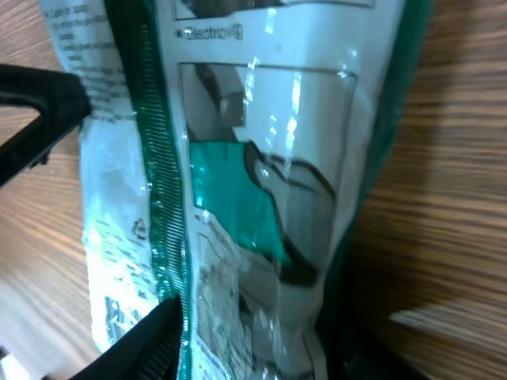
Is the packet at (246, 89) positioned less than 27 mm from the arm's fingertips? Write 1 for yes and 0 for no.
0
